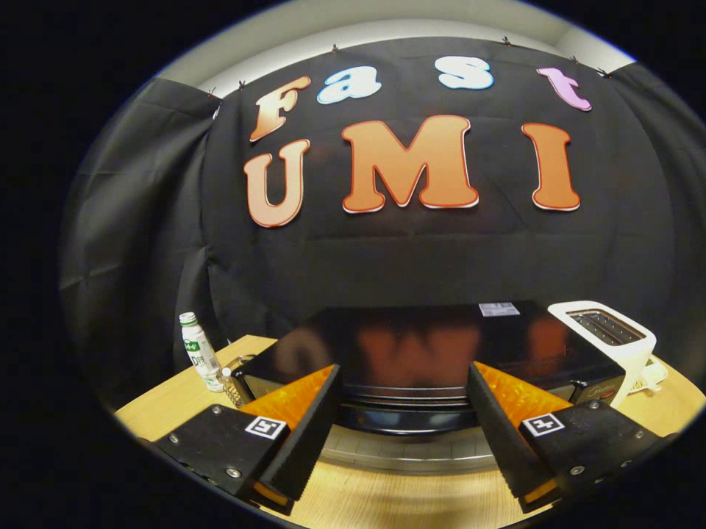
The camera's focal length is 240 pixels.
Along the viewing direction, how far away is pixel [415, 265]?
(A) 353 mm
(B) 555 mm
B
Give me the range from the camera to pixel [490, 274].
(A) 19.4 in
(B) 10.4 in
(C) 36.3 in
A
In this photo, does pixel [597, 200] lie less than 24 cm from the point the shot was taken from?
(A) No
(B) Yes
A
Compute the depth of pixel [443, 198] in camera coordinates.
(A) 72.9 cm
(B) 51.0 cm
B
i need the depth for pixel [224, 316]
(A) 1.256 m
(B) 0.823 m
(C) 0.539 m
B
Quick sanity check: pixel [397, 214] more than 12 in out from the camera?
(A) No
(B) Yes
B
